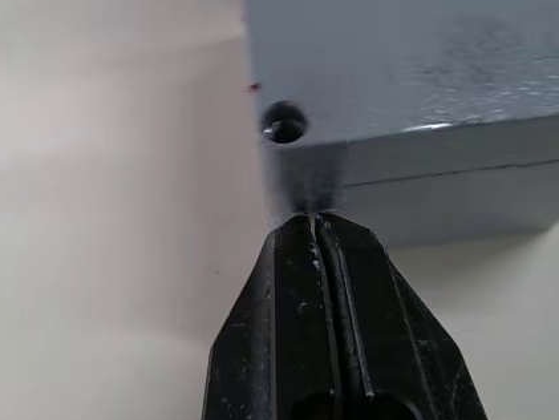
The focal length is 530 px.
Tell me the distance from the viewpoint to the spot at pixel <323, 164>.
About 3.2 inches from the camera.
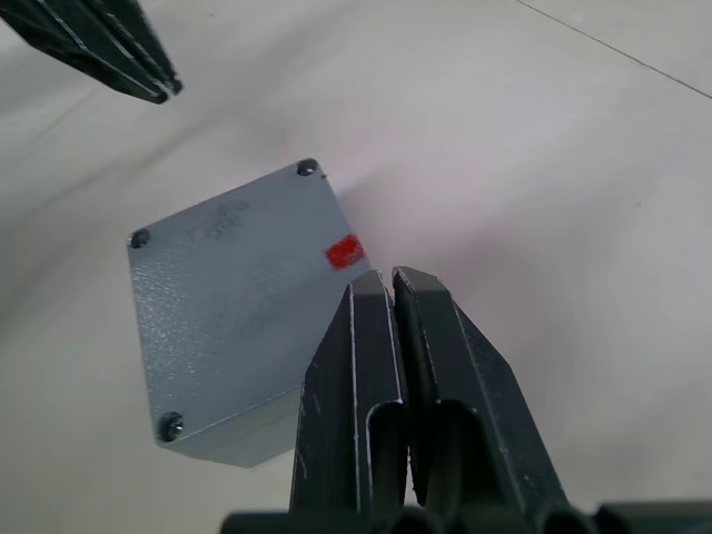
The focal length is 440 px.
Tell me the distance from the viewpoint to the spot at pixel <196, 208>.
About 5.8 inches from the camera.
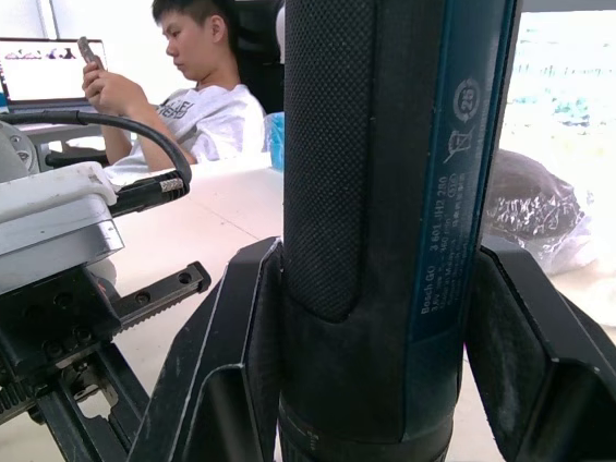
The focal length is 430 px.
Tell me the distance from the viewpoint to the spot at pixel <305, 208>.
About 2.7 inches from the camera.
